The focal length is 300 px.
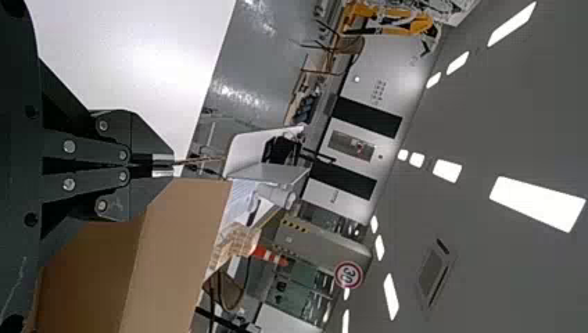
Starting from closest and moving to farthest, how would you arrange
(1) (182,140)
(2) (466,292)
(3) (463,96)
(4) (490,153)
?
(1) (182,140)
(2) (466,292)
(4) (490,153)
(3) (463,96)

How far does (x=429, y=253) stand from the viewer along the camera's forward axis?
431.8cm

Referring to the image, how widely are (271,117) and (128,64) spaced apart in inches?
143.59

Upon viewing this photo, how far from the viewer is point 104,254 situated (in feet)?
0.79

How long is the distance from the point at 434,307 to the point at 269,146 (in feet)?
11.11

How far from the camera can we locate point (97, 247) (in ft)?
0.79

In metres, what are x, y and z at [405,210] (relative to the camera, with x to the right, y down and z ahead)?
(2.499, 1.009, 6.733)

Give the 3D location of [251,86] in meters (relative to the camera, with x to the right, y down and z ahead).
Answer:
(-0.423, -0.780, 2.970)

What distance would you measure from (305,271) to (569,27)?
863.9 cm

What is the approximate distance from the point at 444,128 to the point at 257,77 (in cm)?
482.3

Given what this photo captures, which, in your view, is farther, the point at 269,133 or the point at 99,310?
the point at 269,133

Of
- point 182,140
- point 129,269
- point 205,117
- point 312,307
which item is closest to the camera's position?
point 129,269

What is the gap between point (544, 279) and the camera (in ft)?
7.13

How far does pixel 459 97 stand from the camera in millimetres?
6030

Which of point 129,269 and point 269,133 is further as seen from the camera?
point 269,133

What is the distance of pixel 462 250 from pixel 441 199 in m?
1.50

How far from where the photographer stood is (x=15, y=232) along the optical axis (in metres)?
0.10

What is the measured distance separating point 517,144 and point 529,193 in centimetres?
84.0

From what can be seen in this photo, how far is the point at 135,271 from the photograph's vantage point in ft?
0.80

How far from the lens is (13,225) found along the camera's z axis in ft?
0.32

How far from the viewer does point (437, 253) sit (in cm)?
406.5

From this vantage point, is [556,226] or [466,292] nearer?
[556,226]

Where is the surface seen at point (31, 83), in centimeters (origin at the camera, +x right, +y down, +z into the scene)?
(-10.1, -3.1, 11.4)
